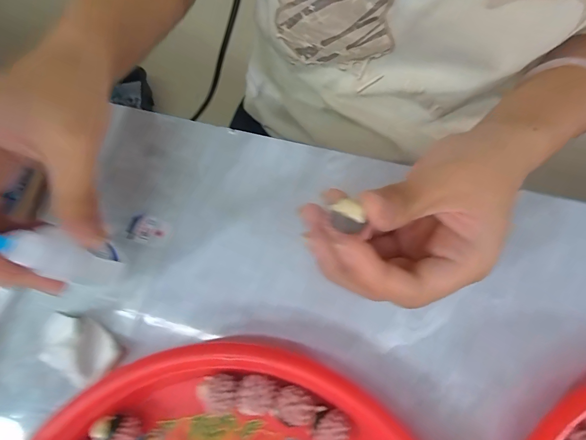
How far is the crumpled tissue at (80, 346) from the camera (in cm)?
18.8
